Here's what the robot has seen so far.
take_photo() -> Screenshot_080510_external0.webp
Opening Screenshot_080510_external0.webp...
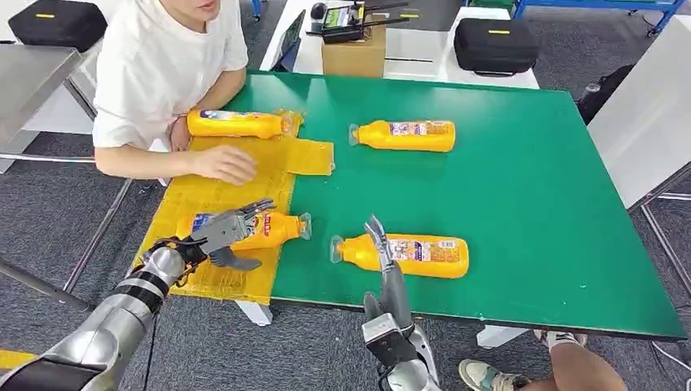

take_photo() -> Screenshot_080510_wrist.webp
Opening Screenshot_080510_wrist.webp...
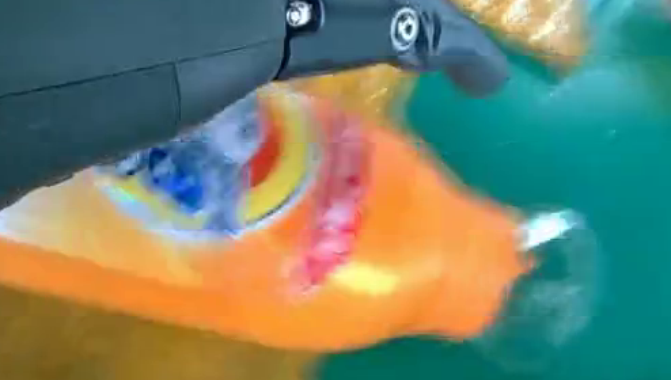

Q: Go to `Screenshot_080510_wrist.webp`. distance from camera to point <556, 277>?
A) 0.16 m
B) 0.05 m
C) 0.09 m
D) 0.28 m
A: D
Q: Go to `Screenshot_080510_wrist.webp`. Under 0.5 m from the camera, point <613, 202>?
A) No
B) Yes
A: B
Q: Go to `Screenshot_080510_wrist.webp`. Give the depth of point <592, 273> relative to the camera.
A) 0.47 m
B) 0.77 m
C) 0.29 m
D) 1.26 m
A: C
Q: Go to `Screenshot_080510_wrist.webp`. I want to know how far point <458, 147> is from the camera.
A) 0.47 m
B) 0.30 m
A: B
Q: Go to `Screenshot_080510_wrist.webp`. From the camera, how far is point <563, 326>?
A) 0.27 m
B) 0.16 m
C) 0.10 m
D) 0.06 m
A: A
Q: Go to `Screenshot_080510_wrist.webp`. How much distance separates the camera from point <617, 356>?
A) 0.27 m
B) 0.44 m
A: A
